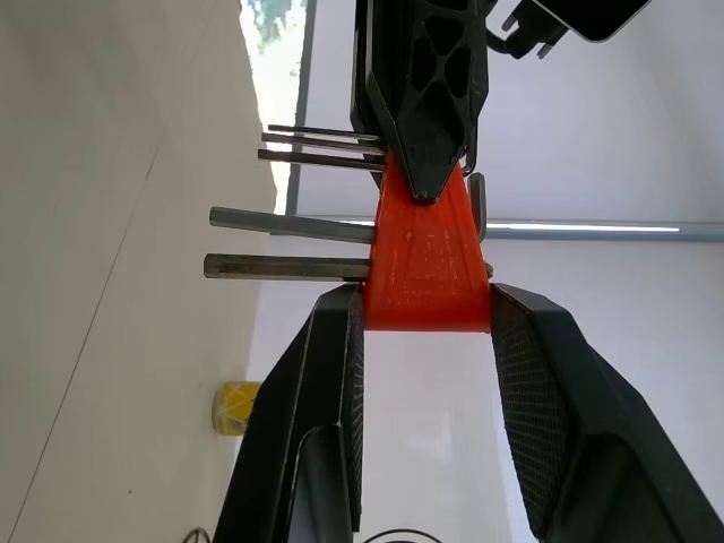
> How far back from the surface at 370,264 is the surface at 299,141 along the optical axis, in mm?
The gap is 23 mm.
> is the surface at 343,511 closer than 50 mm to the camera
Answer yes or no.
No
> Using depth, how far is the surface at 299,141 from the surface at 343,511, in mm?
That's roughly 94 mm.
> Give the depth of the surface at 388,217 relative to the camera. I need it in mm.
Estimated at 104 mm.
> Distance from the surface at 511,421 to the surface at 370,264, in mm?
I'd say 44 mm.
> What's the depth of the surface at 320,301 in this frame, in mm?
About 91 mm.
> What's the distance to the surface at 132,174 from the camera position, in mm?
That's 329 mm.
